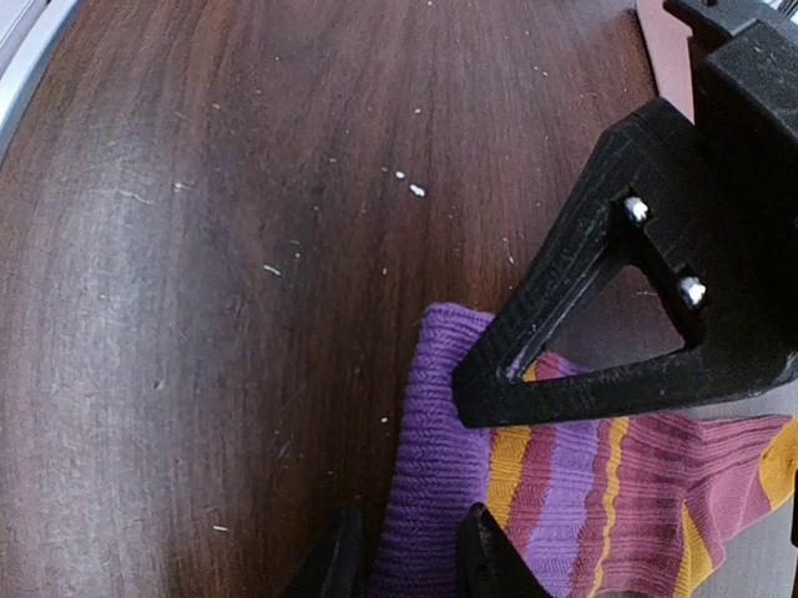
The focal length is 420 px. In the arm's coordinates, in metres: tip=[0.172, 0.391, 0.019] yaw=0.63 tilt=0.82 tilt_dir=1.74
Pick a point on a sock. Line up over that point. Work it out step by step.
Sock: pixel (621, 503)
Going straight down, the gripper lands at: (407, 520)
Error right in the image ~ 0.091 m
Error up in the image ~ -0.012 m (measured parallel to the ground, though from here the point appears above the landing spot)
Image right, in the arm's axes = (cos(yaw), sin(yaw)) = (cos(0.63), sin(0.63)) = (0.808, 0.589)
Image up, in the arm's axes = (-sin(yaw), cos(yaw)) = (-0.589, 0.808)
Move = error right * image right + error up * image up = 0.091 * (0.808, 0.589) + (-0.012) * (-0.589, 0.808) = (0.081, 0.044) m
New position = tip + move = (0.172, 0.391) + (0.081, 0.044) = (0.253, 0.435) m
Length of the move = sqrt(0.081**2 + 0.044**2) = 0.092 m
Lined up already (within 0.02 m)? 0.092 >= 0.02, so no
